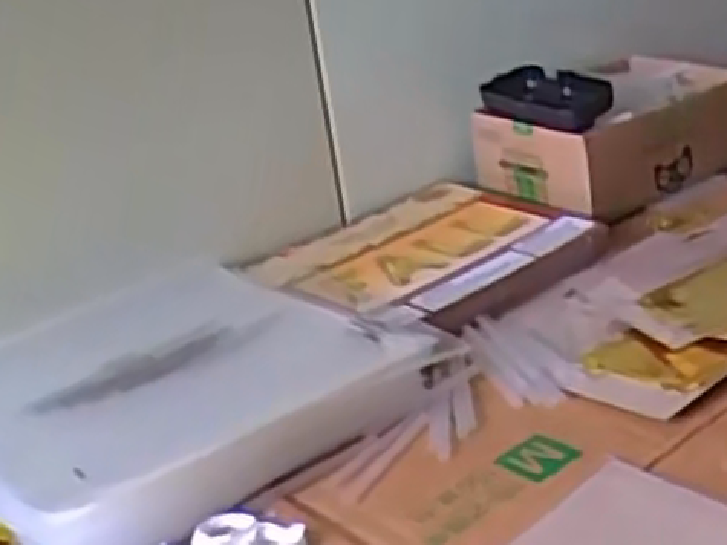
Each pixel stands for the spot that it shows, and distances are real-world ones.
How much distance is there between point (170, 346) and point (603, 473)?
0.29m

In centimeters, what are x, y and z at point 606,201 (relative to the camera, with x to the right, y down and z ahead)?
(17.6, -5.2, 83.9)

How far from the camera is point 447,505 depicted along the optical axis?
0.56 m

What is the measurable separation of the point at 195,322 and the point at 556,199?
0.28m

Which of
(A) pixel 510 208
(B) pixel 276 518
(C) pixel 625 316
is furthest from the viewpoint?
(A) pixel 510 208

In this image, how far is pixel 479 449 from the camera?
0.61 metres

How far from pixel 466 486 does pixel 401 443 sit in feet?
0.18

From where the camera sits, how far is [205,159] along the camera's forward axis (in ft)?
2.63

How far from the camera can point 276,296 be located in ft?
2.49

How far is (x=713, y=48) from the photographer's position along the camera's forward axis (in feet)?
9.00

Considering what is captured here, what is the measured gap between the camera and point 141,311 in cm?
75.3

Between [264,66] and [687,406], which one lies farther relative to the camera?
[264,66]

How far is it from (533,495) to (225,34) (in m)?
0.38

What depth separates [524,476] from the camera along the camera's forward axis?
0.57 metres

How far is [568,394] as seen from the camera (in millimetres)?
637

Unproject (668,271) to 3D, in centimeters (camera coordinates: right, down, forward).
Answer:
(20.6, 0.0, 78.2)

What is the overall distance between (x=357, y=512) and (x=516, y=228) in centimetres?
32.3

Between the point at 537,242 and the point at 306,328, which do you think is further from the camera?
the point at 537,242

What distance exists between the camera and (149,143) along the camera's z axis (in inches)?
30.89

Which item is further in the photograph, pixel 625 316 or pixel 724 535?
pixel 625 316

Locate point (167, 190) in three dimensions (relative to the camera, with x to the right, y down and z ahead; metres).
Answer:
(-0.125, -0.053, 0.795)

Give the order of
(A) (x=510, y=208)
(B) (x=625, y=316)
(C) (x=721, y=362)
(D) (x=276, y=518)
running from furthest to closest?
(A) (x=510, y=208) → (B) (x=625, y=316) → (C) (x=721, y=362) → (D) (x=276, y=518)

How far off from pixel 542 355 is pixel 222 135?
268 millimetres
